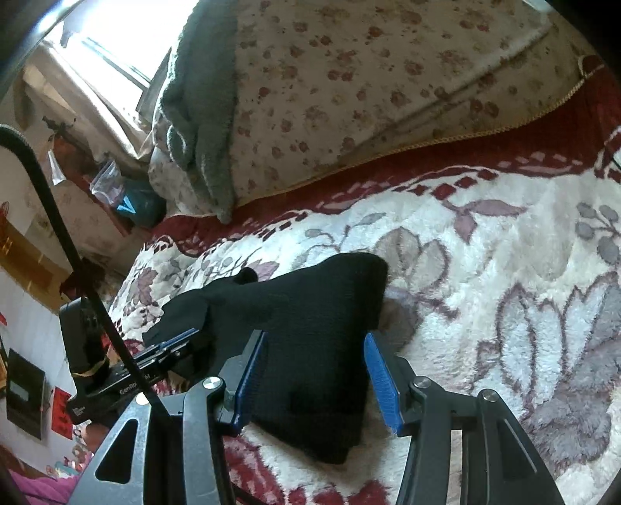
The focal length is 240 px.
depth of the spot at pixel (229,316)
Roughly 9.0 inches.

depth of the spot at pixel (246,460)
Roughly 6.8 inches.

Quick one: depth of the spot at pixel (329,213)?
Roughly 12.7 inches.

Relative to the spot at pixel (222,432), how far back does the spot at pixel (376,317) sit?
Roughly 3.5 inches.

